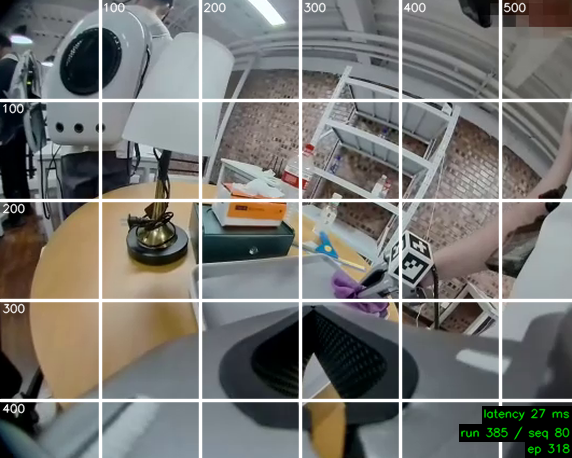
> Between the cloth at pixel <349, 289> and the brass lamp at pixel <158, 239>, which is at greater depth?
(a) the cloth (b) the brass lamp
a
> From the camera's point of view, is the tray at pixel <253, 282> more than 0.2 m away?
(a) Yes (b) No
a
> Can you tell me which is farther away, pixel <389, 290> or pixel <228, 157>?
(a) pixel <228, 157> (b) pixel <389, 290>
a
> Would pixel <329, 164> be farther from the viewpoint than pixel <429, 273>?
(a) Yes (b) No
a
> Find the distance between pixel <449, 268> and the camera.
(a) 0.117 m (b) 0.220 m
b
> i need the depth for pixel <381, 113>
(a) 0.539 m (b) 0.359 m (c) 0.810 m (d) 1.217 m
d
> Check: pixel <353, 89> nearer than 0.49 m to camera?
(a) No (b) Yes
a
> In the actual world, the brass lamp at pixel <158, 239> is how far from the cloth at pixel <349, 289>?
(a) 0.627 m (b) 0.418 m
b
